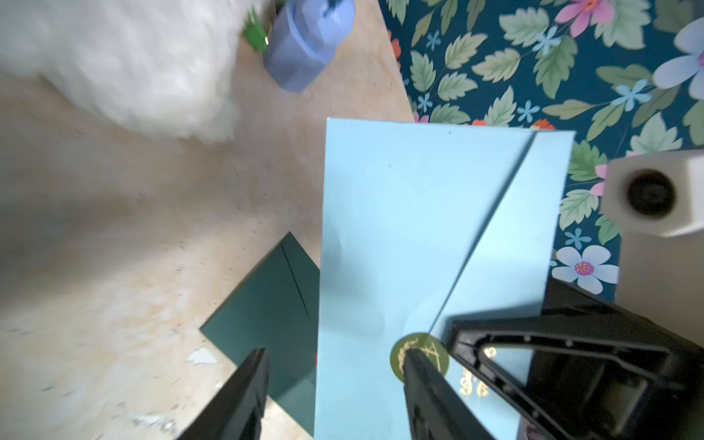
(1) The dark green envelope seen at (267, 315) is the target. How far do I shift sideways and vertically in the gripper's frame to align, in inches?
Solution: 2.5 in left / 3.1 in down.
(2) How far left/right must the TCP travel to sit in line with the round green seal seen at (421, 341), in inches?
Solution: 1.4 in right.
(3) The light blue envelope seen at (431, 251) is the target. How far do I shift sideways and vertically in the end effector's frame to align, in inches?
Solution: 1.6 in right / 1.1 in up.
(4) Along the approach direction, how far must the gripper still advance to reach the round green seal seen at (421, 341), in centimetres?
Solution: Roughly 1.4 cm.
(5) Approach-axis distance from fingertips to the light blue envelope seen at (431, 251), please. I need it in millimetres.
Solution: Roughly 28 mm.
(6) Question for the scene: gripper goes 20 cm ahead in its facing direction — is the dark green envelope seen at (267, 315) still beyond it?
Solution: No.
